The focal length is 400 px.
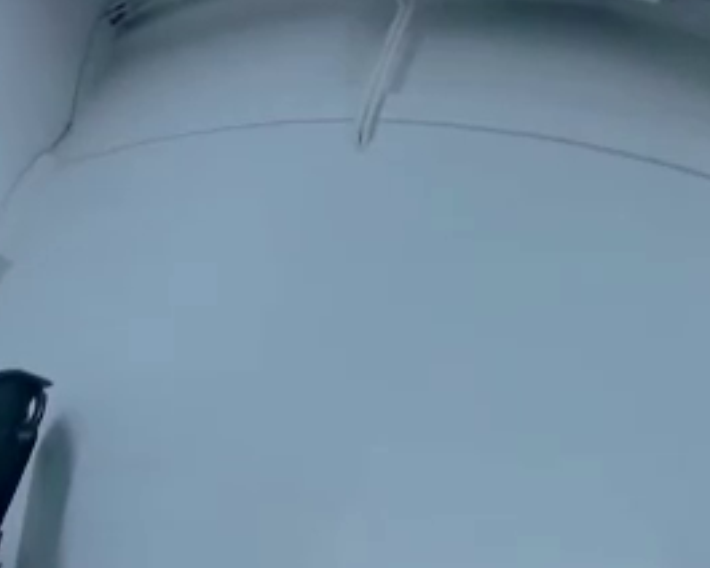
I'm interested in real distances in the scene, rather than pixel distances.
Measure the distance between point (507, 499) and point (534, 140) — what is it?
105.9 centimetres

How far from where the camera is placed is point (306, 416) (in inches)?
39.55

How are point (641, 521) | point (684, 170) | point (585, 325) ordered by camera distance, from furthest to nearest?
point (684, 170), point (585, 325), point (641, 521)

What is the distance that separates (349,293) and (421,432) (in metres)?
0.420

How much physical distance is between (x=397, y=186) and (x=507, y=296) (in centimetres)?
47.6

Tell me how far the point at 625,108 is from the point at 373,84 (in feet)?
2.748

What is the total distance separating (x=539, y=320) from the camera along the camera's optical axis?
3.064 feet

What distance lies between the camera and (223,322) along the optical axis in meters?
1.221

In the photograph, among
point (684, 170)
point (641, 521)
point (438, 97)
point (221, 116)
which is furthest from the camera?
point (221, 116)

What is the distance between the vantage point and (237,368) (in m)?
1.138

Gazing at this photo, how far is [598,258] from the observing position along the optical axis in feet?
3.183

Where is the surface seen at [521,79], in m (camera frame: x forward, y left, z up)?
(1.377, -0.507, 0.746)

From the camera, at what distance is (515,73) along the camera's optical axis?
1397 millimetres

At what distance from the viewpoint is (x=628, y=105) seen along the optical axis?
1216 millimetres

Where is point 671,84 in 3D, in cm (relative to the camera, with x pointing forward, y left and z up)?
(123.2, -103.3, 84.0)

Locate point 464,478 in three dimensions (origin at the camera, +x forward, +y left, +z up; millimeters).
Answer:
(805, -223, -420)

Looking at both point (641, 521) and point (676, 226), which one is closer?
point (641, 521)

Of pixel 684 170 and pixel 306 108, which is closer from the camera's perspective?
pixel 684 170

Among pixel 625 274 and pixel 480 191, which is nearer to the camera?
pixel 625 274

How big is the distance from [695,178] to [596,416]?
0.864 m

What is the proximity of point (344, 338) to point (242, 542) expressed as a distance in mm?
567

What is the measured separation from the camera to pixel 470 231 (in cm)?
111.2

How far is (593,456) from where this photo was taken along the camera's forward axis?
0.731 metres
